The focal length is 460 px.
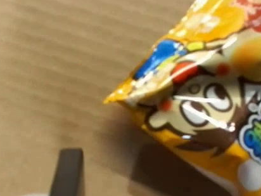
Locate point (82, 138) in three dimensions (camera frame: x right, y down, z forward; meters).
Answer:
(-0.021, 0.018, 0.204)

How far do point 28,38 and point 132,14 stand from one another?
49mm

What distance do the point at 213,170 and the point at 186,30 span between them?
58 mm

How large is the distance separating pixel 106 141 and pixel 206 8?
0.230 feet

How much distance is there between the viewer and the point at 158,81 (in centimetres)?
18.1

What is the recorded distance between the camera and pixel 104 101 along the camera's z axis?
20.8 centimetres

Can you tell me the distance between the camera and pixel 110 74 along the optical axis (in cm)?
21.1

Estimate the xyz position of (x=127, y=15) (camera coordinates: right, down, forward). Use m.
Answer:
(-0.001, -0.038, 0.218)

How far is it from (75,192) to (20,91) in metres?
0.094

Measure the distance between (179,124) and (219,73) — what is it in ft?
0.083

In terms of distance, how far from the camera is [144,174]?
199 millimetres

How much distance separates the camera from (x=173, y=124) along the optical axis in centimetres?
17.8

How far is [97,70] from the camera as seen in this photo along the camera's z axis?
21.2 cm

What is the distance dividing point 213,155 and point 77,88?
0.228ft

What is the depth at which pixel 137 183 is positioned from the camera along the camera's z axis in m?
0.198

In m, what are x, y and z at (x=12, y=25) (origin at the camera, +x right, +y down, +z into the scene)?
(-0.055, -0.034, 0.218)

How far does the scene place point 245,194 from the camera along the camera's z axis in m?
0.179

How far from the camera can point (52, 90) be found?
0.210 meters
